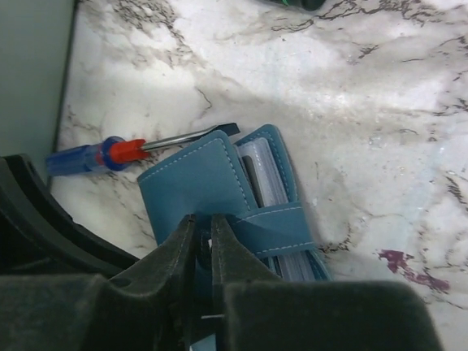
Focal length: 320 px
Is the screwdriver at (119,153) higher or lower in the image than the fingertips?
higher
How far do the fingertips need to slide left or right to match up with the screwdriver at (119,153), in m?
left by 0.06 metres
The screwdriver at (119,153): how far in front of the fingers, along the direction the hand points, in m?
0.06 metres
